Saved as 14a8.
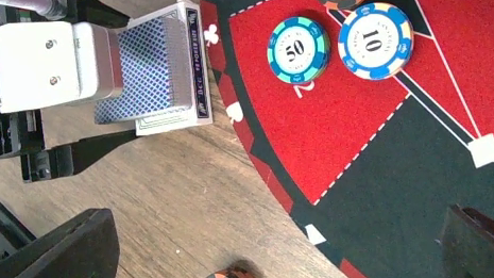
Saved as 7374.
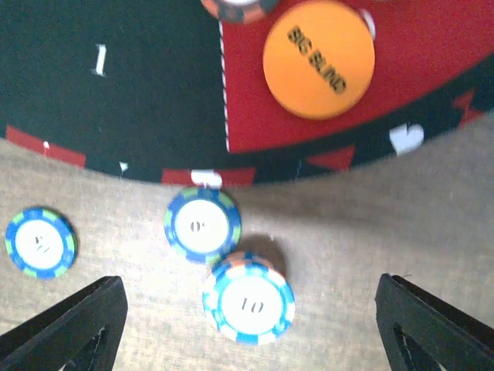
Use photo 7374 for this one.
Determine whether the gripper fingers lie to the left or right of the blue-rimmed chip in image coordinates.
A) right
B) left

A

